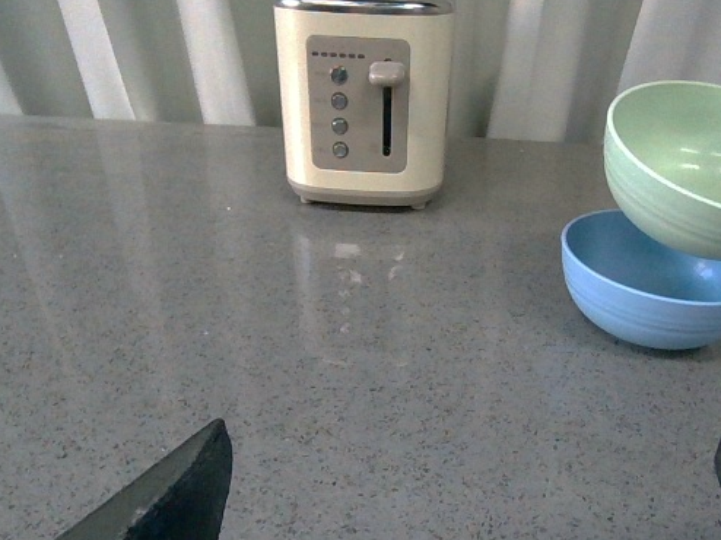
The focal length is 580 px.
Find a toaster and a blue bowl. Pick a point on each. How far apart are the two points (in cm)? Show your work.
Toaster: pixel (364, 44), depth: about 46.7 cm
Blue bowl: pixel (666, 280), depth: about 43.3 cm
Offset across the image: about 29.9 cm
Depth offset = 46.7 - 43.3 = 3.4 cm
Straight-line distance = sqrt(offset across the image^2 + depth offset^2) = sqrt(29.9^2 + 3.4^2) = 30.1 cm
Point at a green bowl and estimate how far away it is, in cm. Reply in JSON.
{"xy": [679, 127], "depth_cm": 40.2}
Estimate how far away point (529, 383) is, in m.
0.351
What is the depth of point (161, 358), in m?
0.357
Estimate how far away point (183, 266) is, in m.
0.458
